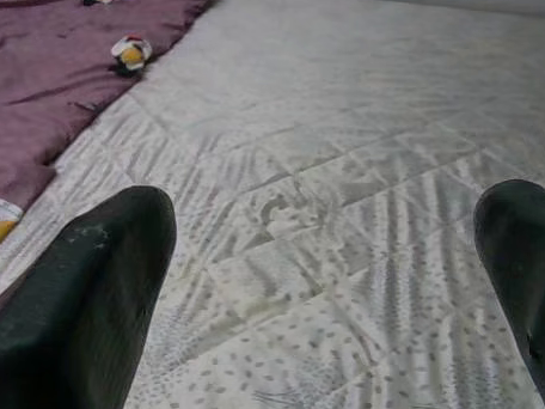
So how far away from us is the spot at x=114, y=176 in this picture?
Approximately 27 inches.
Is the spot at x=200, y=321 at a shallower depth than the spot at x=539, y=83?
Yes.
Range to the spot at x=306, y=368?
Approximately 18 inches.
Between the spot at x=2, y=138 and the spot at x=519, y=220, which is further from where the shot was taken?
The spot at x=2, y=138.
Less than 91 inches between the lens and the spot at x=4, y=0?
Yes.
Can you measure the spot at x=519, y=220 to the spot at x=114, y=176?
Approximately 26 inches.
